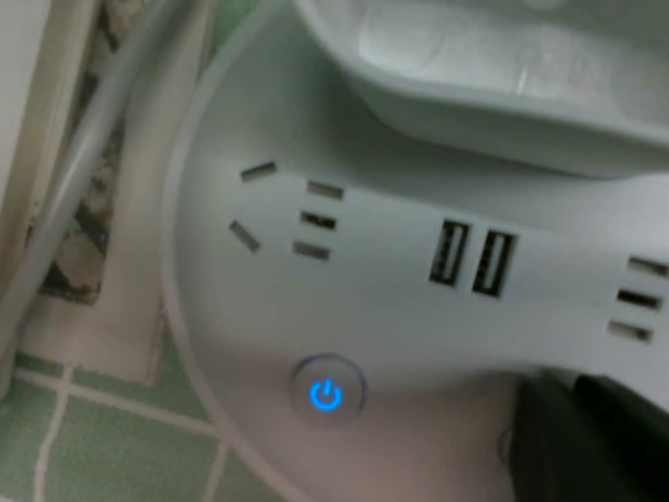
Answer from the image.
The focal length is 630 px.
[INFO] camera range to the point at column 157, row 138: 157 millimeters
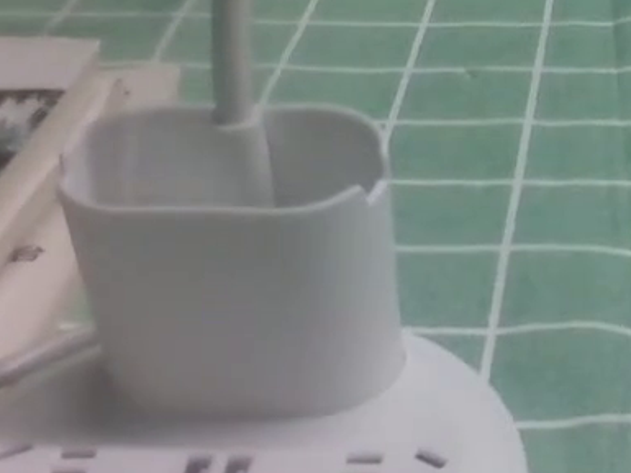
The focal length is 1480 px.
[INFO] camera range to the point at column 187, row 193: 342 millimeters
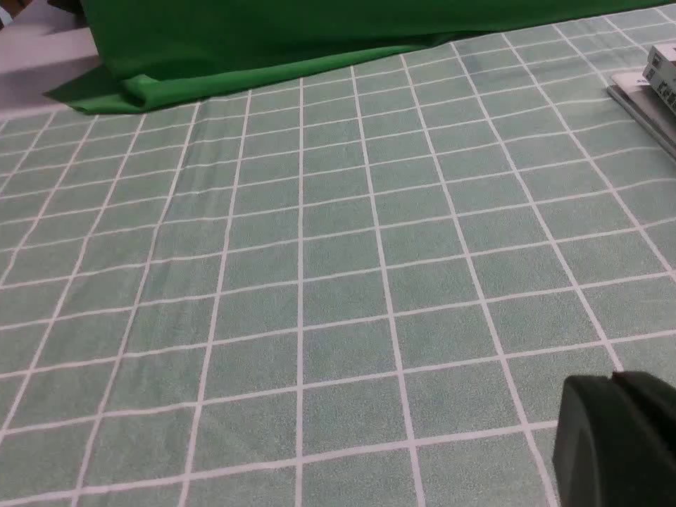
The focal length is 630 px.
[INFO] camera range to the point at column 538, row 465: 247 millimeters
